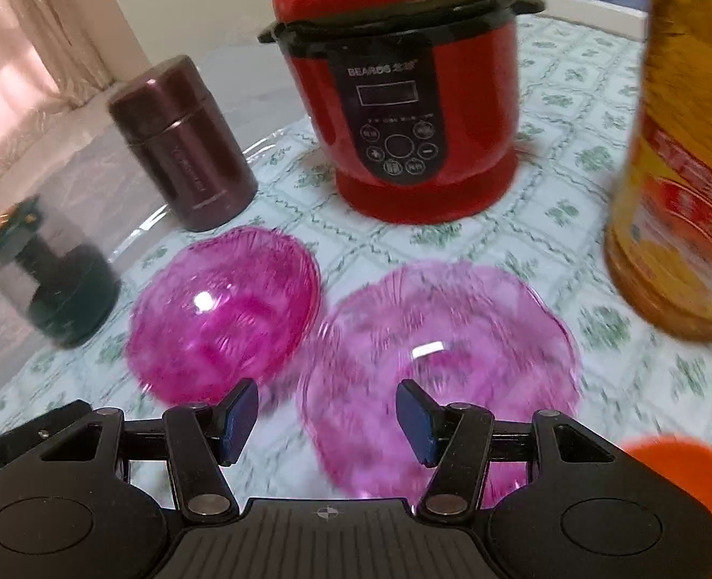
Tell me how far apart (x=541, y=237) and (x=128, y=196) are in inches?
23.69

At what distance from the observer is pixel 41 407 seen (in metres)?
0.344

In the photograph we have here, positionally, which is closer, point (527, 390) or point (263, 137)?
point (527, 390)

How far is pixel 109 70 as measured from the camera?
4.227 feet

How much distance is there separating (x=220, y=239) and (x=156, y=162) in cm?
13.2

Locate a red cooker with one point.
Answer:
(399, 79)

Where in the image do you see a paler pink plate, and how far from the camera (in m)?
(442,377), 0.285 m

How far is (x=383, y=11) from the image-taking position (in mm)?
234

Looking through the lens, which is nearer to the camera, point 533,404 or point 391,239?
point 533,404

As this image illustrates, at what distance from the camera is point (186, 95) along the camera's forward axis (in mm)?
365

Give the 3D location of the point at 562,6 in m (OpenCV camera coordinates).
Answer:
(0.477, -0.627, 0.653)

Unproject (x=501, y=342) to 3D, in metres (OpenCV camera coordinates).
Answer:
(0.109, 0.039, 0.287)

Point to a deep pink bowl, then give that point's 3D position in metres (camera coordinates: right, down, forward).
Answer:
(225, 314), at (-0.122, 0.024, 0.366)

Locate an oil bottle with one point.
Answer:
(696, 160)

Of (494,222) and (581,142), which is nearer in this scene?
(494,222)

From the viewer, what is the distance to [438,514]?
56 mm

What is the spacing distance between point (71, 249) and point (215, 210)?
0.175 m

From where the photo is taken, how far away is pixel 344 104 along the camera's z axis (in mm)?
294

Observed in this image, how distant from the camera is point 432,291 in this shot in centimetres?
31.6

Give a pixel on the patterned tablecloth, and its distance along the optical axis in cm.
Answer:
[572, 95], 46.2 cm

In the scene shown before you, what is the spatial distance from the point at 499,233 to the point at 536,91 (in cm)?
29.2

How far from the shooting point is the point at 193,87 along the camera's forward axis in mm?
369
